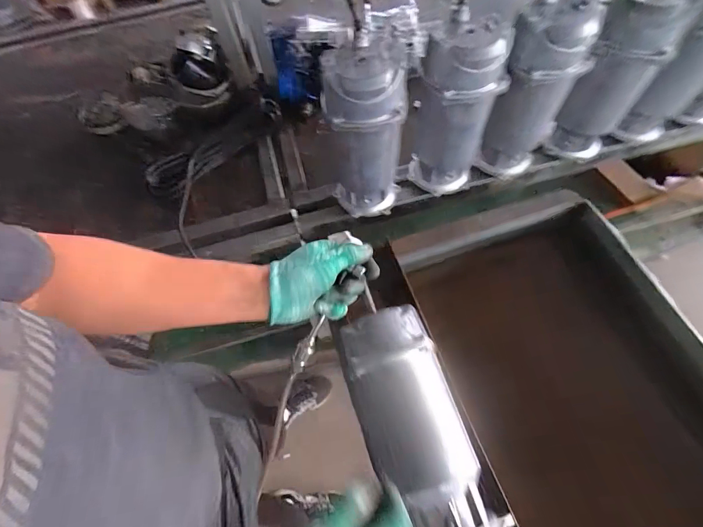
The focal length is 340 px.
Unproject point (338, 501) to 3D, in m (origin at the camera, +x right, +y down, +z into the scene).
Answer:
(-0.012, 0.218, 0.310)

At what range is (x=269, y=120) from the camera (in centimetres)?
84.7

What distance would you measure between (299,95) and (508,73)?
1.760 feet

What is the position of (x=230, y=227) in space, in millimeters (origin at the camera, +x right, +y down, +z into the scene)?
(-263, -79, 739)

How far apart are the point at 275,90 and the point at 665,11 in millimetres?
795

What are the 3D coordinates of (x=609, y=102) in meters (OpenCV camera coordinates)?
(0.494, -0.309, 0.649)

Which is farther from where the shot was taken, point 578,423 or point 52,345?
point 578,423

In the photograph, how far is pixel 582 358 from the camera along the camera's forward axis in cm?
73.0

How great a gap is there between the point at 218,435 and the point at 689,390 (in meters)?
0.814

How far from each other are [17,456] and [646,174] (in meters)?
1.968

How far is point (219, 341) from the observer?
127.1 cm

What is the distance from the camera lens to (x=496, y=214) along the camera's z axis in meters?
0.713

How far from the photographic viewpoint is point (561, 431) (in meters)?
0.718

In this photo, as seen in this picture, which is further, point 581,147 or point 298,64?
point 298,64

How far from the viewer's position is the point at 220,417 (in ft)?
1.334

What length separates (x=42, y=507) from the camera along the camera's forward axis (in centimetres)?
18.1

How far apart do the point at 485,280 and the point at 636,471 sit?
0.440 meters

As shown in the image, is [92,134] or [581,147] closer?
[581,147]

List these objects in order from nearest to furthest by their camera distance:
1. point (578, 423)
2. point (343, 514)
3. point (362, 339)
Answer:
1. point (343, 514)
2. point (362, 339)
3. point (578, 423)

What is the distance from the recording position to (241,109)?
837 millimetres

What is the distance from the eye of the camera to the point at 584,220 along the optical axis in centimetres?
66.9

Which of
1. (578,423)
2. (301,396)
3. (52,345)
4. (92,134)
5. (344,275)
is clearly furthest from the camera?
(301,396)
